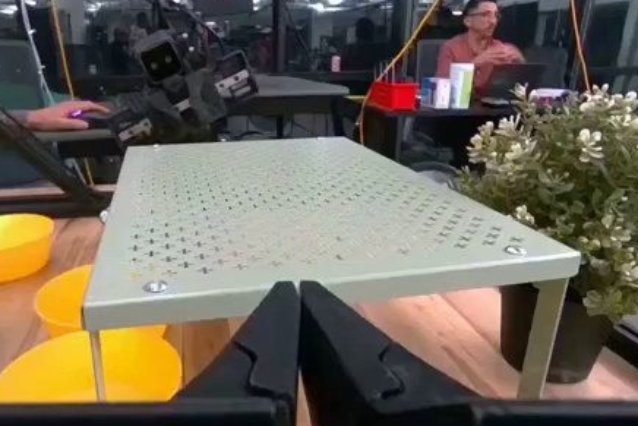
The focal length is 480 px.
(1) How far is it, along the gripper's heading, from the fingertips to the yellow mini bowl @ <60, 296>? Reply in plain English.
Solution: Close to 29.2 cm.
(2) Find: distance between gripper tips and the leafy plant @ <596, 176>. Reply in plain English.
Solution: 26.2 cm in a straight line.
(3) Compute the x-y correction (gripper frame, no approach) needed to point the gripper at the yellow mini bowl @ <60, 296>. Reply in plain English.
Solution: It's 19.4 cm to the left and 16.6 cm down in the gripper's frame.
